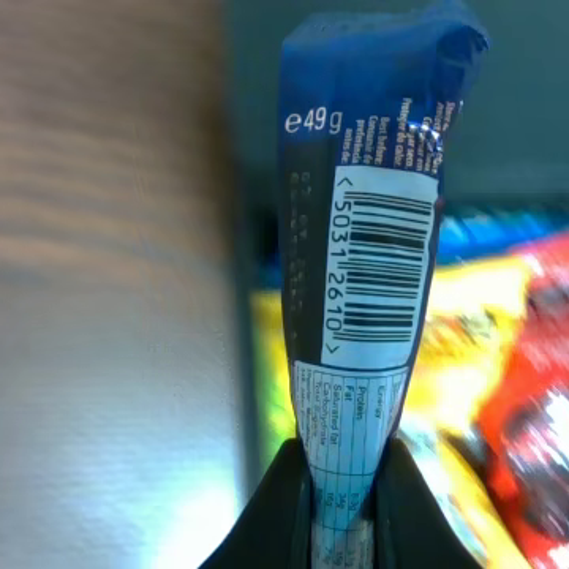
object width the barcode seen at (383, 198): 0.015 m
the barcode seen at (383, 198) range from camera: 0.077 m
